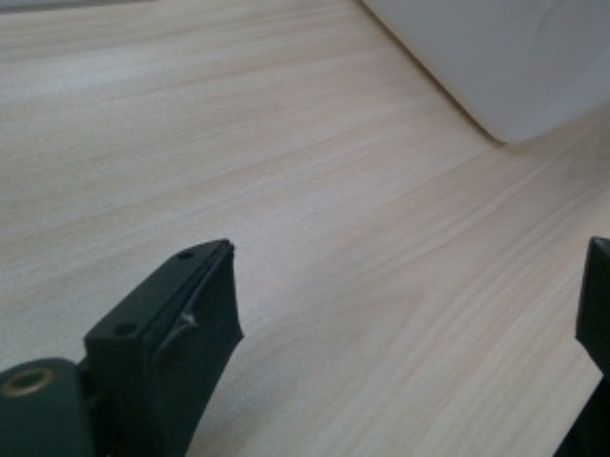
Question: Which is at a greater distance from the camera, the point at x=58, y=241 or the point at x=598, y=134?
Answer: the point at x=598, y=134

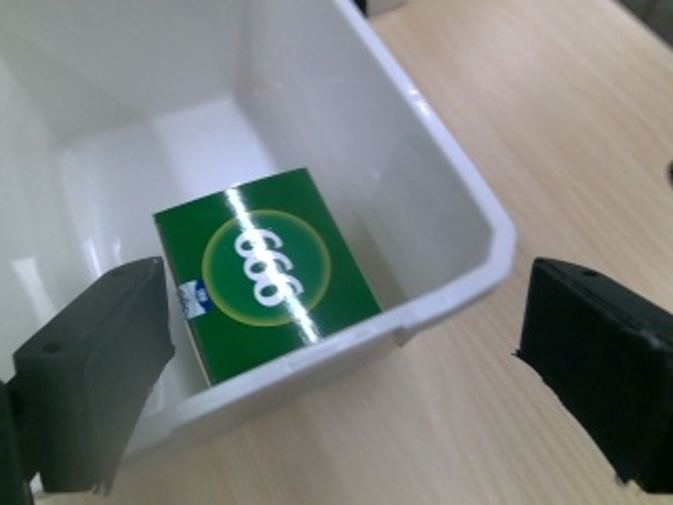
Question: Which is at a greater distance from the camera, the point at x=299, y=297 or the point at x=327, y=118?
Answer: the point at x=327, y=118

